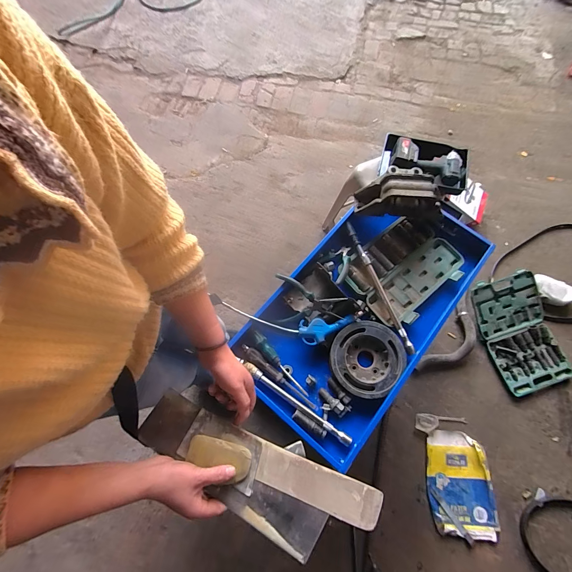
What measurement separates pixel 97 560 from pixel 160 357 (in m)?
0.87

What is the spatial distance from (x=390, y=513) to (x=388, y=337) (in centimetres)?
84.6

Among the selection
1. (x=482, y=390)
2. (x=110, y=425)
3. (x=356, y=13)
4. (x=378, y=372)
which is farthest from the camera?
(x=356, y=13)

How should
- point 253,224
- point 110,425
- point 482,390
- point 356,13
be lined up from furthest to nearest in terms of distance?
point 356,13, point 253,224, point 482,390, point 110,425

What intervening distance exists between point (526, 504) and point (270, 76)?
251.3 centimetres

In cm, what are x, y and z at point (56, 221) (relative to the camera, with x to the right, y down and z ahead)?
(-14.7, -4.1, 19.2)

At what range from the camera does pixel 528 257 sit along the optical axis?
1.48 meters

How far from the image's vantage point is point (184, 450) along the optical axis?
46.2 cm

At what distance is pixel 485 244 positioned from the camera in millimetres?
760

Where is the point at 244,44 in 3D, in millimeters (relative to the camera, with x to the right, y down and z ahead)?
(-278, -1637, 2030)

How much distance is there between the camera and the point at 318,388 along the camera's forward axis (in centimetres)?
67.2

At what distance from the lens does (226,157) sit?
1.72 m

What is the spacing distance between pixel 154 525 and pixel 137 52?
8.749ft

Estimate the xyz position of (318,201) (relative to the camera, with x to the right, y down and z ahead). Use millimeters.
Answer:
(170, -447, 1587)

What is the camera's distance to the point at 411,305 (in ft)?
2.43

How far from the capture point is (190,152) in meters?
1.75

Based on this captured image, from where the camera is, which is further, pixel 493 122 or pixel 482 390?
pixel 493 122

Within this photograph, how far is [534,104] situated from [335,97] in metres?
1.25

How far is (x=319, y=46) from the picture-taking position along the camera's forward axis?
205.3 cm

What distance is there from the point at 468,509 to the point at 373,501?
0.96 m

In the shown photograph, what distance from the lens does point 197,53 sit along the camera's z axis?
1.99 m

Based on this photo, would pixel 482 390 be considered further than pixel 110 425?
Yes

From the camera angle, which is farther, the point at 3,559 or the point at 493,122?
the point at 493,122
